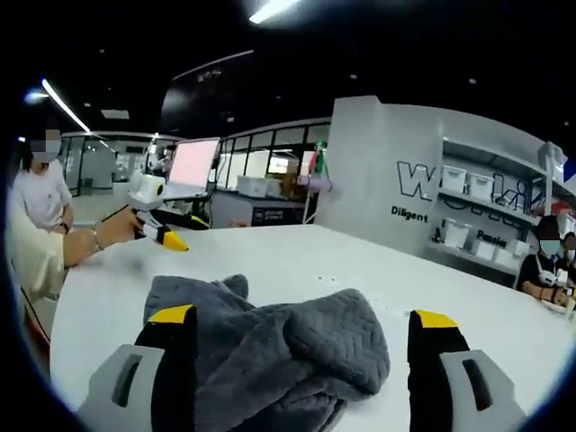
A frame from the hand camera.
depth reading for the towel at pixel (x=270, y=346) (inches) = 6
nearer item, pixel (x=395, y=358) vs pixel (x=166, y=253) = pixel (x=395, y=358)
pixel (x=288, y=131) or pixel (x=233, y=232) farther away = pixel (x=288, y=131)
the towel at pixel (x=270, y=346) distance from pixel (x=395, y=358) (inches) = 8
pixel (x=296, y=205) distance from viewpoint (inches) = 110
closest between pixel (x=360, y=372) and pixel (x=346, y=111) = pixel (x=360, y=372)
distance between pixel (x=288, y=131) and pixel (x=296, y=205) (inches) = 100
